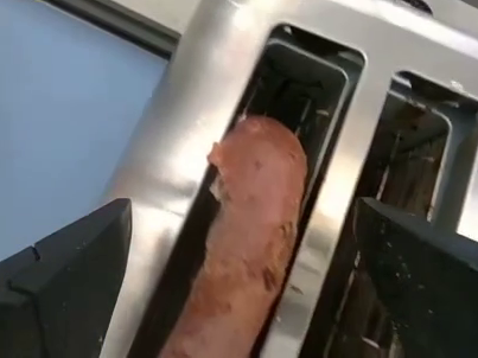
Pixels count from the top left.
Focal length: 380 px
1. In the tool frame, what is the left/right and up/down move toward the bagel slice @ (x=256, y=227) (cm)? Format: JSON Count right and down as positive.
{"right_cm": 0.3, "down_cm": 0.1}
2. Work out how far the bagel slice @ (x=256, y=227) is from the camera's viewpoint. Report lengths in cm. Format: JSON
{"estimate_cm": 10.3}
